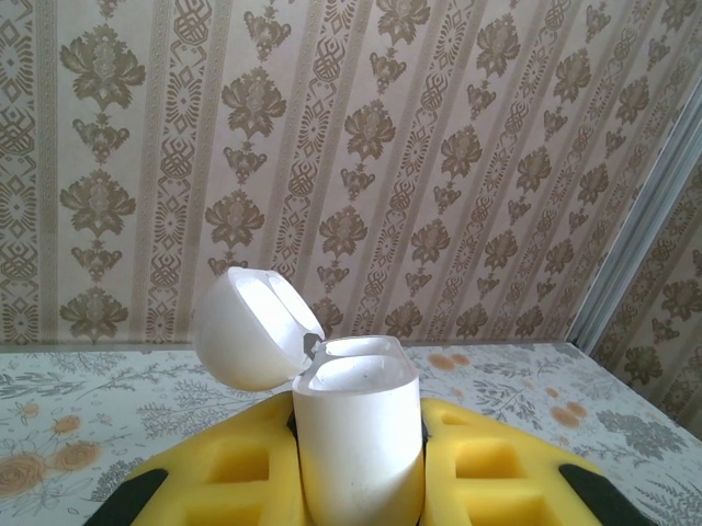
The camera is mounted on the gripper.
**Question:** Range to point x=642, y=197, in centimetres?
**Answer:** 76.0 centimetres

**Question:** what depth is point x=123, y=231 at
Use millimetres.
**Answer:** 466 millimetres

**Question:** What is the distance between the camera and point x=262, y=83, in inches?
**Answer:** 17.8 inches

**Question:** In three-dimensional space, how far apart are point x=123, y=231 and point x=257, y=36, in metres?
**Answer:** 0.252 metres

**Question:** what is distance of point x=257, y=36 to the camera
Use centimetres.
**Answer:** 43.2 centimetres

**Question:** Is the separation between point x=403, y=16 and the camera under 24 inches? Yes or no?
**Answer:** yes

